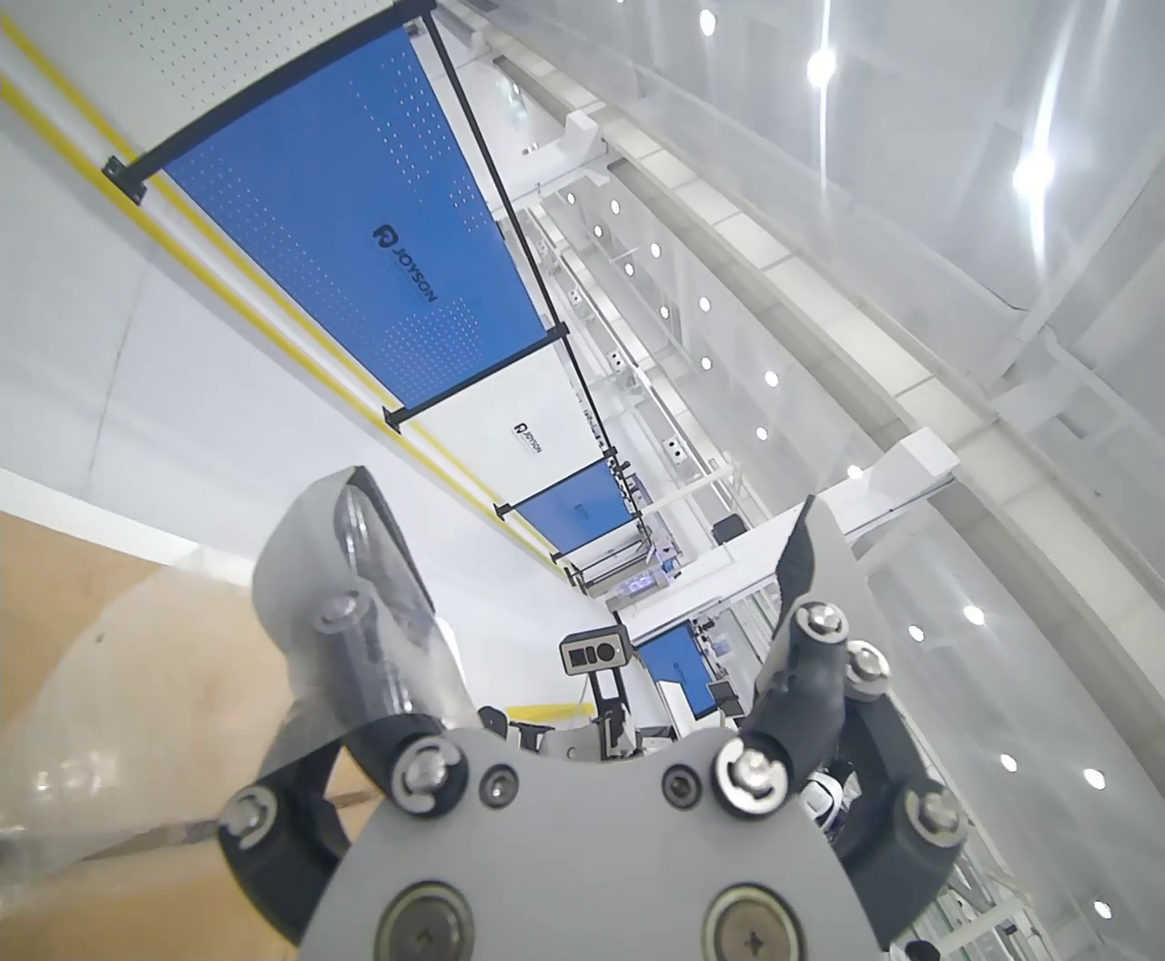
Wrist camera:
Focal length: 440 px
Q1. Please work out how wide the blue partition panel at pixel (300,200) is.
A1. Looks like 94 centimetres.

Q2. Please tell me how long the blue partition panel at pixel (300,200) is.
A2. Maybe 140 centimetres.

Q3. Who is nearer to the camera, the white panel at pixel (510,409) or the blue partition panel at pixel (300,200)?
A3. That's the blue partition panel.

